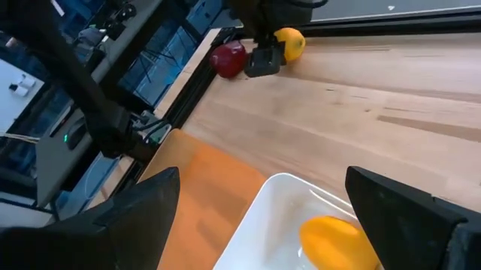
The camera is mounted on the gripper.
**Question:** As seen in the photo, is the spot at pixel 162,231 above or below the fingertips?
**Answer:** below

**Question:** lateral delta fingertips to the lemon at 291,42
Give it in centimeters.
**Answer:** right: 7 cm

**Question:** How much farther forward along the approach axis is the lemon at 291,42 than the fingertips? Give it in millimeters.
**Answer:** approx. 368 mm

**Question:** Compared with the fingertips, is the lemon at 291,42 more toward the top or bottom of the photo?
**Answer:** top

